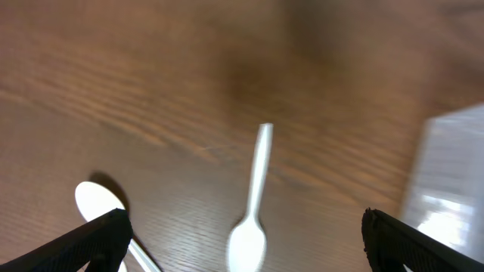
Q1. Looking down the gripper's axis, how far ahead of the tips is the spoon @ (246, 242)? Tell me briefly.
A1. That'd be 0.109 m.

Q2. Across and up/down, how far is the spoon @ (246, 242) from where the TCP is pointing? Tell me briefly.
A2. 0.003 m right and 0.139 m down, then it's aligned.

